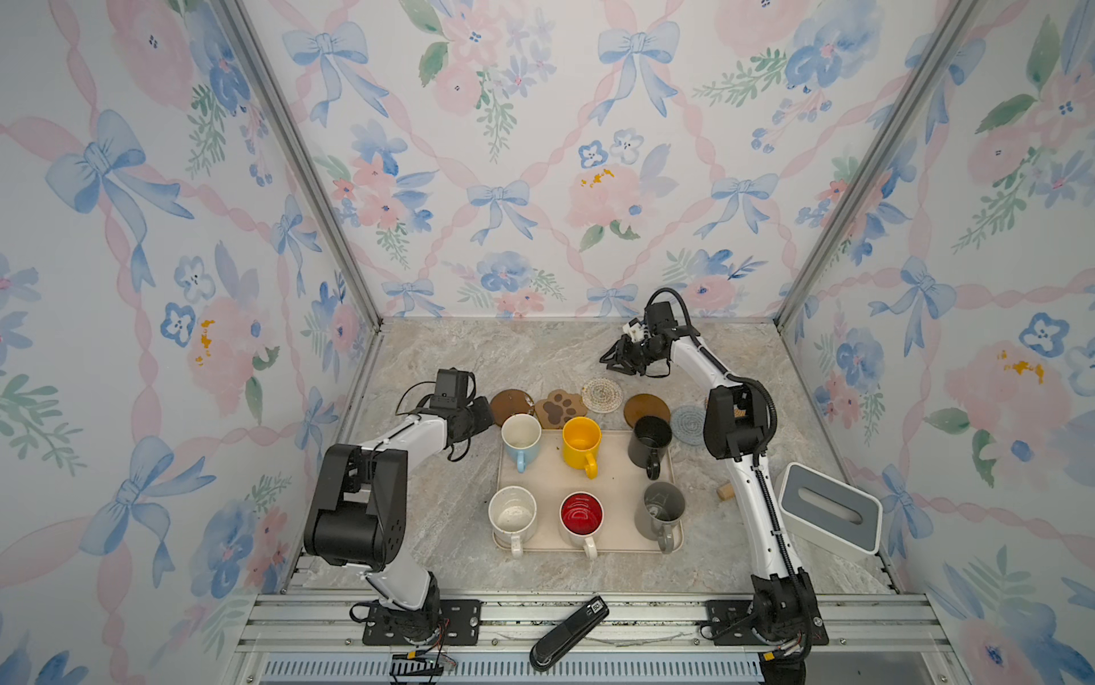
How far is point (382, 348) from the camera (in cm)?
118.7
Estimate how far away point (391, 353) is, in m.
1.155
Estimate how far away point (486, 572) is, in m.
0.810
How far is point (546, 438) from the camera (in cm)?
99.8
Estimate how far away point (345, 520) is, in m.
0.472
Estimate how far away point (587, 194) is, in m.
0.976
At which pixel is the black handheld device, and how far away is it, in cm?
(595, 609), 73.5 cm
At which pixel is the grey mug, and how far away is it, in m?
(660, 506), 0.874 m
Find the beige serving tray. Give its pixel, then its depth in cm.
(549, 474), 95.3 cm
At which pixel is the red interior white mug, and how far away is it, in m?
(582, 514), 0.864 m
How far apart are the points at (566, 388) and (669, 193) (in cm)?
52.3
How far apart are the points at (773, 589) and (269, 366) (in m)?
0.954
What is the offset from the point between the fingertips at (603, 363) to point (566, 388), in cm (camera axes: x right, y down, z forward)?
-10.0, 6.4, -3.4
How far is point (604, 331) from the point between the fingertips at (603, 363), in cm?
12.9
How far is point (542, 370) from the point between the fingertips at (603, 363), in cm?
16.1
